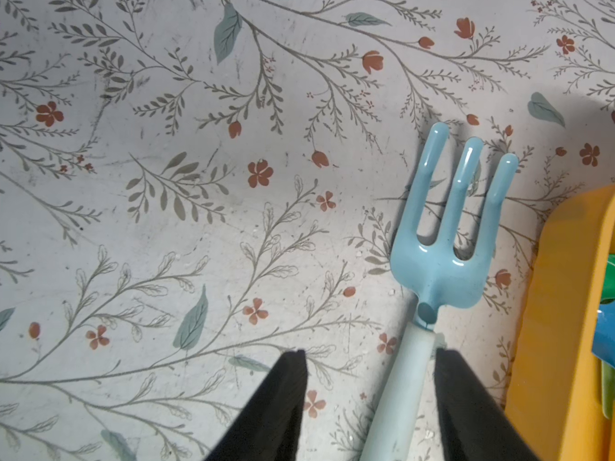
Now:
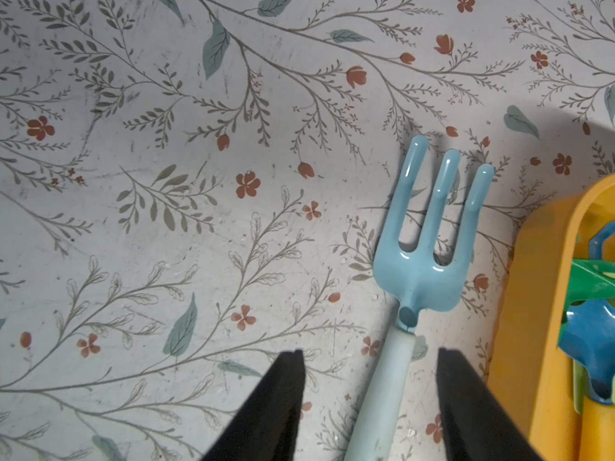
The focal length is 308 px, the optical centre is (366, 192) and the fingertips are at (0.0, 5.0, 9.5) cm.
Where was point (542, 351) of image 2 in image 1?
[576, 352]
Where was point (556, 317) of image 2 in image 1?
[591, 316]
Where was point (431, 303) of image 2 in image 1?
[451, 299]
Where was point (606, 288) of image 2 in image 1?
out of view
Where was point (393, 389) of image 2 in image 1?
[411, 389]
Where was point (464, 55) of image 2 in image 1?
[486, 40]
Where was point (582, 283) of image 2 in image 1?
[612, 280]
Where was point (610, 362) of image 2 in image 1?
out of view
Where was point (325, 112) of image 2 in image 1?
[340, 99]
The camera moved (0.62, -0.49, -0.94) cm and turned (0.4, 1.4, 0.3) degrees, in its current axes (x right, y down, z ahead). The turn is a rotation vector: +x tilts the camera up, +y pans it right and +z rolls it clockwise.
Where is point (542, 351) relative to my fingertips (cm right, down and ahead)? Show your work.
Same point in image 1: (576, 352)
Lens distortion: small
Without the rotation = (576, 352) rotated by (-0.4, -1.4, -0.3) degrees = (567, 351)
Parallax in x = 567 - 542 = 25 px
Pixels from centre = 567 - 366 = 201 px
Depth = (focal length × move right - pixels from centre × move ahead) / parallax = (308 × 0.62 - 201 × (-0.94)) / 25 = (190.96 - (-188.94)) / 25 = 379.9 / 25 = 15.2 cm
Right of the camera ≈ 8.7 cm
Down from the camera ≈ 7.4 cm
Offset = (right, down, depth) - fingertips = (8.7, 7.4, 15.2) - (0.0, 5.0, 9.5) = (8.7, 2.4, 5.7) cm
Would closing now pinch that exact spot? no
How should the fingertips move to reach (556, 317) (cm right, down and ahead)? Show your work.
Same point in image 1: (591, 316)
Lens distortion: small
Without the rotation = (591, 316) rotated by (-0.4, -1.4, -0.3) degrees = (581, 315)
Parallax in x = 581 - 556 = 25 px
Pixels from centre = 581 - 366 = 215 px
Depth = (focal length × move right - pixels from centre × move ahead) / parallax = (308 × 0.62 - 215 × (-0.94)) / 25 = (190.96 - (-202.1)) / 25 = 393.06 / 25 = 15.7 cm
Right of the camera ≈ 9.7 cm
Down from the camera ≈ 6.0 cm
Offset = (right, down, depth) - fingertips = (9.7, 6.0, 15.7) - (0.0, 5.0, 9.5) = (9.7, 1.0, 6.2) cm
Would closing now pinch that exact spot? no
